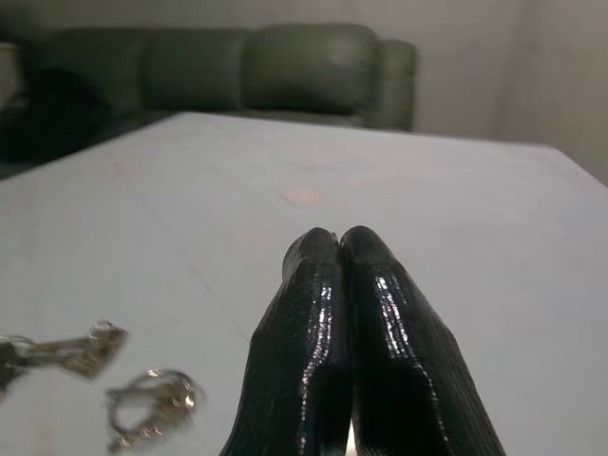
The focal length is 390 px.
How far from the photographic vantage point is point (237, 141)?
80.6 centimetres

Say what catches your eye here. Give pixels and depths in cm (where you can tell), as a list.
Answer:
- ring clip (153, 405)
- keys (56, 349): 23.1 cm

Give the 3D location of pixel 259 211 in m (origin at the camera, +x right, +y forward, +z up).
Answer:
(-0.049, 0.422, 0.013)

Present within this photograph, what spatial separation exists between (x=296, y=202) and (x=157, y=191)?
175 millimetres

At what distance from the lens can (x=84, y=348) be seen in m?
0.23

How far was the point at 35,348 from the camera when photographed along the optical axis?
9.10 inches

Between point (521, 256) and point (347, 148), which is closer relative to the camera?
point (521, 256)

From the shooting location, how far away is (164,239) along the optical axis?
0.36m

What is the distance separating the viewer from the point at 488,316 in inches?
10.63

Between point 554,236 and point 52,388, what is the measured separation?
435mm

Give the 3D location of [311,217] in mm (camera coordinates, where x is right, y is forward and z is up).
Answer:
(7, 411, 6)

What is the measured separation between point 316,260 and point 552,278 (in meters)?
0.32

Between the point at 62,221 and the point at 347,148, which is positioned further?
the point at 347,148

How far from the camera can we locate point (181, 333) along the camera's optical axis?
9.69 inches

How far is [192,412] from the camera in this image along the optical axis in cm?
19.4

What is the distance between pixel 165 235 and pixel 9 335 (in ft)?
0.49

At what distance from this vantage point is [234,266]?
32.2cm

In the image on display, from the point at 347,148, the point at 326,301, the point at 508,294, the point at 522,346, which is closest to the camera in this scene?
the point at 326,301
